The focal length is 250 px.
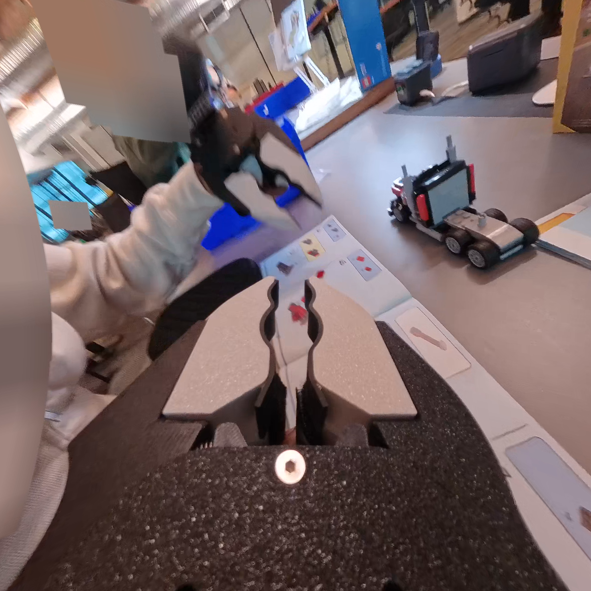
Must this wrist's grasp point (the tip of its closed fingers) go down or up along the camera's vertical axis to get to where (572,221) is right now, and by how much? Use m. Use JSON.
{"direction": "up", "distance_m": 0.042}

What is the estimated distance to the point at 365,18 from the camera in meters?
0.555

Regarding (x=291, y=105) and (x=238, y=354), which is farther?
(x=291, y=105)

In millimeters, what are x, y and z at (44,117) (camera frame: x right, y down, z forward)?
(-4125, -2927, 4069)

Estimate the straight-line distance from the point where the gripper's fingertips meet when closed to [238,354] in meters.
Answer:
0.072

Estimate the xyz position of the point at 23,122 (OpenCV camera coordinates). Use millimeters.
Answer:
(-4397, -2805, 4009)

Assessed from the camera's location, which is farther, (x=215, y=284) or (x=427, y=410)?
(x=215, y=284)

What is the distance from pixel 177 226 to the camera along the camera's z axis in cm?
34.8

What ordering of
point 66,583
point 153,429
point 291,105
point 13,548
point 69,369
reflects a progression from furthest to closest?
point 291,105, point 69,369, point 13,548, point 153,429, point 66,583

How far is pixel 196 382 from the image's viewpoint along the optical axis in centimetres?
7.1

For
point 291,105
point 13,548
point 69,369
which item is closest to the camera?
point 13,548

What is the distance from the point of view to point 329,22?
3.329 metres

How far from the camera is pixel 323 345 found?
0.276 feet

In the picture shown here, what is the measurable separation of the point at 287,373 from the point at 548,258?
20.3 cm

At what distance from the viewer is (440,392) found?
2.74 inches

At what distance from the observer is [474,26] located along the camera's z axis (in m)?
3.023

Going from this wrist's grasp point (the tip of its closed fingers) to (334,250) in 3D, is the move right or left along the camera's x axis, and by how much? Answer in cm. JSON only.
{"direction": "right", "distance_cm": 4.8}

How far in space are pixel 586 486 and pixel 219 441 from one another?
14.7cm

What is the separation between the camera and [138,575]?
0.038 metres

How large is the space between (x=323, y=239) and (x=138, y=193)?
44.11 inches

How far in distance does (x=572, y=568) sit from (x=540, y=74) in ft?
1.672

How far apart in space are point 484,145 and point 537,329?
252 millimetres

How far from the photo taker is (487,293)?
0.171 meters

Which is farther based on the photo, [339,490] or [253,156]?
[253,156]

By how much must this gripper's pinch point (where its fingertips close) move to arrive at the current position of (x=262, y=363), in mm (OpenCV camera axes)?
(-8, 29, -67)

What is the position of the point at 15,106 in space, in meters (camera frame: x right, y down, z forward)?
(-4.323, -2.908, 3.824)

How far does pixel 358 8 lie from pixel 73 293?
0.795 meters
